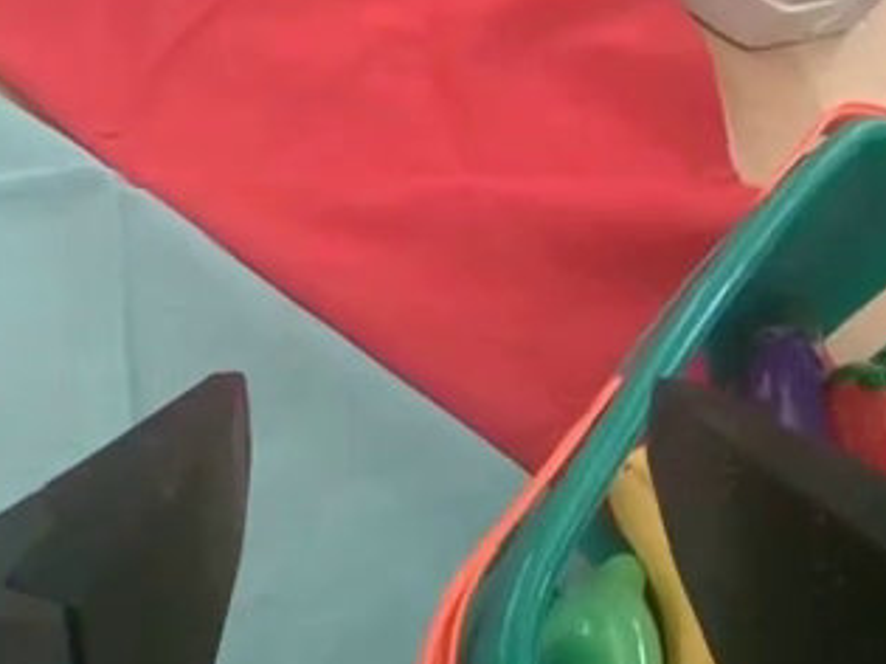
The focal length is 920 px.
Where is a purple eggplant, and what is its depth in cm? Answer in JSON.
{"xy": [788, 364], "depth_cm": 26.7}
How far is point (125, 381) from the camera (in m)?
0.258
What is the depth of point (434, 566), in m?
0.245
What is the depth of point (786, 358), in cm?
26.8
